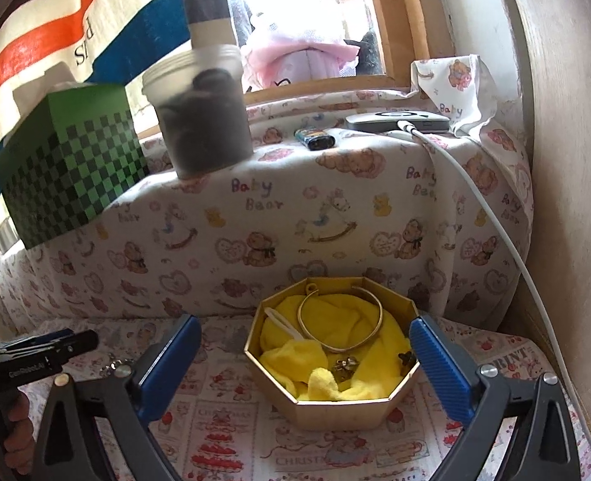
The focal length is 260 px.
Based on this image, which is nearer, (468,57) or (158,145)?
(468,57)

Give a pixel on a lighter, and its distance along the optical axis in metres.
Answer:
(314, 137), 0.191 metres

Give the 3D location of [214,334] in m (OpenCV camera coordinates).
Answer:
(-0.082, 0.093, 0.234)

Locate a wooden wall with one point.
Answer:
[578,171]

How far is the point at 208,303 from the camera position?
0.250 metres

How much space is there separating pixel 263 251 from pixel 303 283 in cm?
4.4

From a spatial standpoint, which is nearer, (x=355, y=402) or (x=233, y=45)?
(x=355, y=402)

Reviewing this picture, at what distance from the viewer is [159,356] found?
73 millimetres

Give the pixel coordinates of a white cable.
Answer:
(469, 182)

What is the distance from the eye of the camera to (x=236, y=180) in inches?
7.20

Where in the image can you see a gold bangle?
[341,321]

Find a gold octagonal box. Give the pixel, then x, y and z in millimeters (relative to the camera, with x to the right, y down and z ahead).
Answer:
(337, 410), at (22, 92, 114)

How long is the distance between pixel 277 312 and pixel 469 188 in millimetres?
189

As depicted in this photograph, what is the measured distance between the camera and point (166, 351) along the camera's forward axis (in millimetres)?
77

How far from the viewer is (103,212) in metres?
0.199

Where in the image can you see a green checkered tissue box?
(67, 171)

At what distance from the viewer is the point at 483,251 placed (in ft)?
0.702

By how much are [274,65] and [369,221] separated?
0.925 ft

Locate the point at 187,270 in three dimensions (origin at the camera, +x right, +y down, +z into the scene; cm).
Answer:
(-10.5, 2.8, 22.9)

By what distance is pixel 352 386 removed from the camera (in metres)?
0.133

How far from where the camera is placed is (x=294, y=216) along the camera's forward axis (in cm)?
19.3

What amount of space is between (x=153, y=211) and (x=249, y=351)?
0.469ft

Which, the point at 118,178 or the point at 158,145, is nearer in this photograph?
the point at 118,178
